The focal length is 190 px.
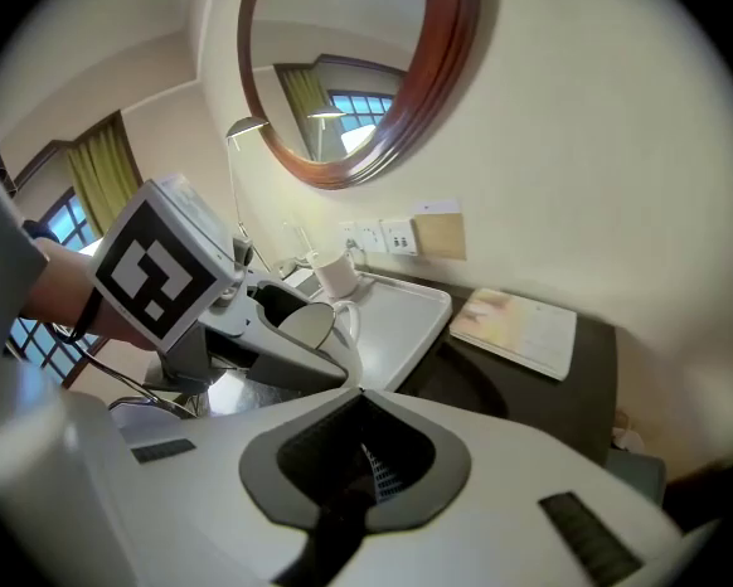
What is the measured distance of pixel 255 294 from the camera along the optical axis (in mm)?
161

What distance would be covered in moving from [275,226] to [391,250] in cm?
88.3

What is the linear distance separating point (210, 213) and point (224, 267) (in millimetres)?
66

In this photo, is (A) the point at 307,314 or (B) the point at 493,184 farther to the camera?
(B) the point at 493,184

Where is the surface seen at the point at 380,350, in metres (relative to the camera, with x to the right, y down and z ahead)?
(0.024, 0.094, 0.304)

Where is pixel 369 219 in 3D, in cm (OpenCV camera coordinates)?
(0.9, -19.1, 47.0)

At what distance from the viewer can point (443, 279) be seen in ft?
1.355

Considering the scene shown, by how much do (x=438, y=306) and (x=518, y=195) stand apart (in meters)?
0.221

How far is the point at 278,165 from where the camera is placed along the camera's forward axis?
2.057 feet

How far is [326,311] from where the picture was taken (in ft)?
0.612

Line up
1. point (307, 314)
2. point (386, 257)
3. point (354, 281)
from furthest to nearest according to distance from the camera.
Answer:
1. point (386, 257)
2. point (354, 281)
3. point (307, 314)

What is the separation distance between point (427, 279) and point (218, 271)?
434 mm

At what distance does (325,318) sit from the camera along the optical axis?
18.3 centimetres

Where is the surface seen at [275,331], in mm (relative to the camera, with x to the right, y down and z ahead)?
(-63, 27, 122)

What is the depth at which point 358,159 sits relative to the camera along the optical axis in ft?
1.147

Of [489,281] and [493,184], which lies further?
[489,281]

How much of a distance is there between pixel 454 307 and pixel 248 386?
1.425 feet

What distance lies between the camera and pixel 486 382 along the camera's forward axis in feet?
0.696

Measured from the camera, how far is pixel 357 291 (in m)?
0.449

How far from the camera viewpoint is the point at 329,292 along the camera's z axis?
1.473ft

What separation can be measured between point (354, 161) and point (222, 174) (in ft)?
4.053

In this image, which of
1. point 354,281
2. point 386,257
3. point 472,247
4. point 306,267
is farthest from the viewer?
point 306,267

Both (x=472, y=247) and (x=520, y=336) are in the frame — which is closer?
(x=520, y=336)
